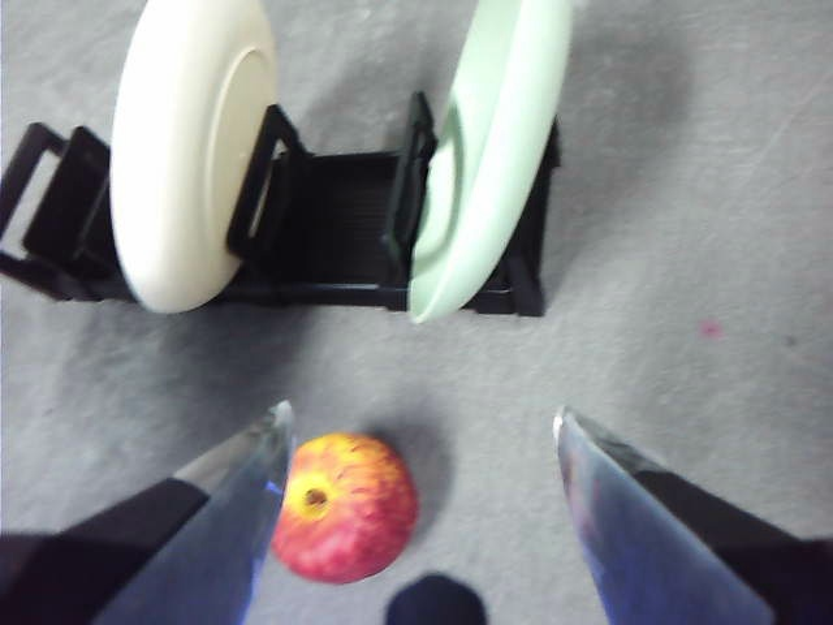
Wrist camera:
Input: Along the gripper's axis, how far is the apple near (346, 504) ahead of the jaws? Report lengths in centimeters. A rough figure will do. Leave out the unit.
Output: 12
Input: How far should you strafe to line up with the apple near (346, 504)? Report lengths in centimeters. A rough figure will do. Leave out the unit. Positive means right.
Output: -4
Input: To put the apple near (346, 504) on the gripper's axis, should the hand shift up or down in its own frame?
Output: down
